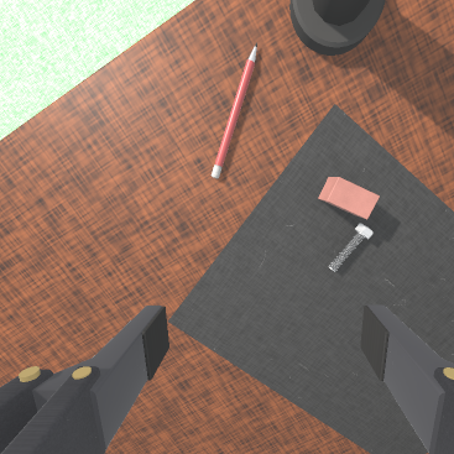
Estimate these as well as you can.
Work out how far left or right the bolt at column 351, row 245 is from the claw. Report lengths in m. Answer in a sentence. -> Measured left/right from the fingertips, the bolt at column 351, row 245 sits 0.105m right.
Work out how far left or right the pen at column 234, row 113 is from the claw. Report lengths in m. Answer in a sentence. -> Measured left/right from the fingertips, the pen at column 234, row 113 sits 0.032m left.
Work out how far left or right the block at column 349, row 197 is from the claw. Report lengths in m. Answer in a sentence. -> Measured left/right from the fingertips, the block at column 349, row 197 sits 0.089m right.
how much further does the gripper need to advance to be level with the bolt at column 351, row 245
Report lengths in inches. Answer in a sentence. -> To be level with the bolt at column 351, row 245, the gripper must still advance 8.0in.
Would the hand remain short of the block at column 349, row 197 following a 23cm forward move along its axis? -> no
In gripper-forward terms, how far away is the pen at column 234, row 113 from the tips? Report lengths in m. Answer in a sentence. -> The axial distance from the jaws to the pen at column 234, row 113 is 0.205m.
